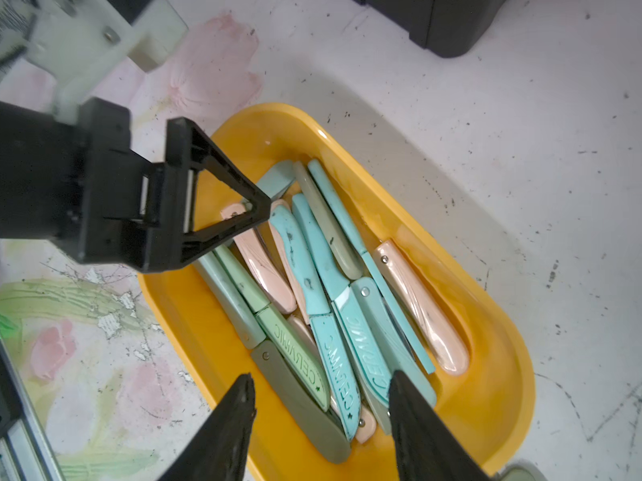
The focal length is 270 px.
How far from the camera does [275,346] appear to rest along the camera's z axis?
0.211 m

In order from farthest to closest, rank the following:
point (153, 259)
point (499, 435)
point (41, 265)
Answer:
point (41, 265) → point (499, 435) → point (153, 259)

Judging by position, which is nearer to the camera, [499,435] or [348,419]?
[499,435]

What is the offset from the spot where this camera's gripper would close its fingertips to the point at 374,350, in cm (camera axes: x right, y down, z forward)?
(3.8, 2.2, 9.4)

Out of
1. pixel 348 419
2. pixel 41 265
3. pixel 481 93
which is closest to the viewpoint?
pixel 348 419

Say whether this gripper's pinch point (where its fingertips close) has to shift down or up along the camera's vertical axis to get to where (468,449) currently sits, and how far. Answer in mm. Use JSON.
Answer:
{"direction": "down", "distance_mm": 59}

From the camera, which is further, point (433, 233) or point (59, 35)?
point (433, 233)

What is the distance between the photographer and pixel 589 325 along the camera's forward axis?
185 millimetres

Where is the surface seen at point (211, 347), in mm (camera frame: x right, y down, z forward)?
(-79, 71, 193)

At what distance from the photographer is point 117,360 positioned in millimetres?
267

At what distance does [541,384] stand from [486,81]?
8.30 inches

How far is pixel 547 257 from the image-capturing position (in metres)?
0.193

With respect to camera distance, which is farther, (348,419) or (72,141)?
(348,419)

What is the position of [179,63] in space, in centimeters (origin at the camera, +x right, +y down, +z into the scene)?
(-15.1, -17.5, 28.2)

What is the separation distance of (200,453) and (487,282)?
0.205 meters

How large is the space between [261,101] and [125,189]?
0.175 m

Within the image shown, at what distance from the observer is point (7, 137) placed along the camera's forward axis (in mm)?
104

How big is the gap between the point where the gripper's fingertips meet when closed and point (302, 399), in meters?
0.120

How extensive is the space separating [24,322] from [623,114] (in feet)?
1.907

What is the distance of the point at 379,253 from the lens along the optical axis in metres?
0.207

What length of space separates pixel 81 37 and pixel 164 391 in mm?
257

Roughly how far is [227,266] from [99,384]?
0.629ft

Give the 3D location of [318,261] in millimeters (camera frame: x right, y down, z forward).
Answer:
(-2, 15, 210)

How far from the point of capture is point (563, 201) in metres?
0.194

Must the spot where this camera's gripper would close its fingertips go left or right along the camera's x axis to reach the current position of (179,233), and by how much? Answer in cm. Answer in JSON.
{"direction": "left", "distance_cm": 6.3}

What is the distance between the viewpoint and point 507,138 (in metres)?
0.205

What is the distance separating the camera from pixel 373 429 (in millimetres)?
195
